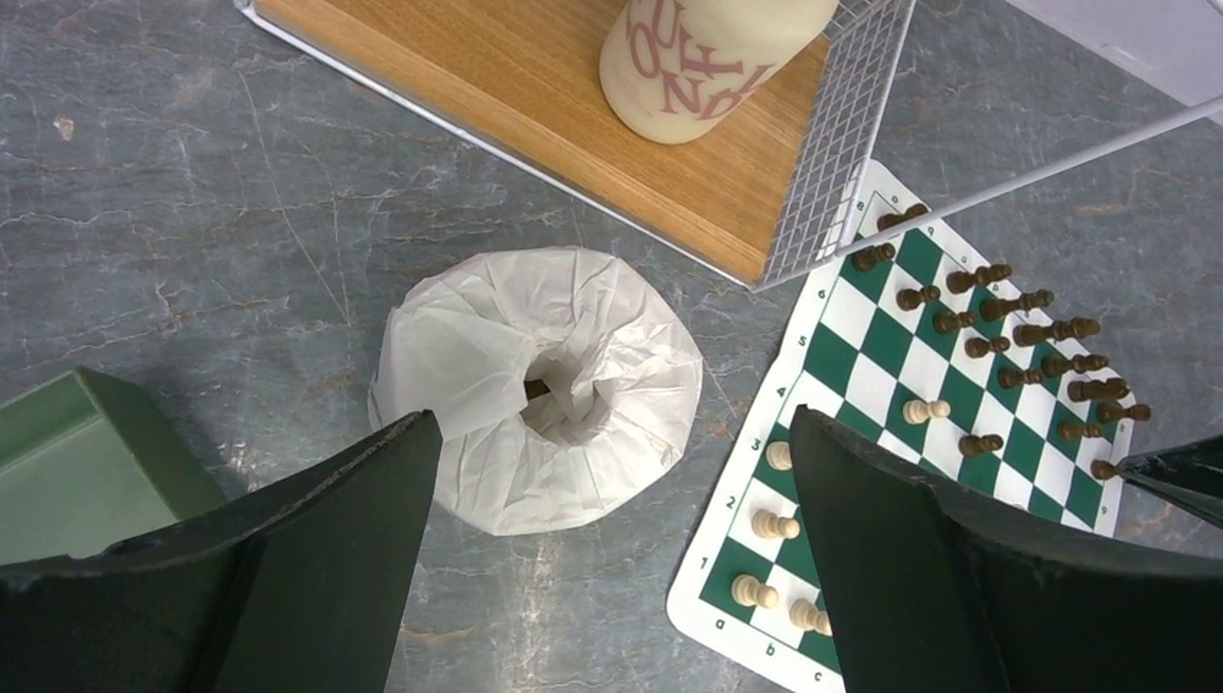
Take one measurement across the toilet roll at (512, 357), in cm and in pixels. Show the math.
Real size ≈ 10.0 cm
Opposite edges: (439, 274), (634, 496)
Size in pixels = √((634 − 439)² + (496 − 274)²) = 295 px
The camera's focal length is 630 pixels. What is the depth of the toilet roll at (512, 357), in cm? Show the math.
Depth = focal length × real size ÷ size in pixels = 630 × 10.0 ÷ 295 = 21.4 cm
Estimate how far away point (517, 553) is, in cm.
30.5
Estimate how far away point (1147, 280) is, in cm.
55.2
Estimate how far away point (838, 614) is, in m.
0.117
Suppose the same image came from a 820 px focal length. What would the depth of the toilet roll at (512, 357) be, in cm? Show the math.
Depth = focal length × real size ÷ size in pixels = 820 × 10.0 ÷ 295 = 27.8 cm
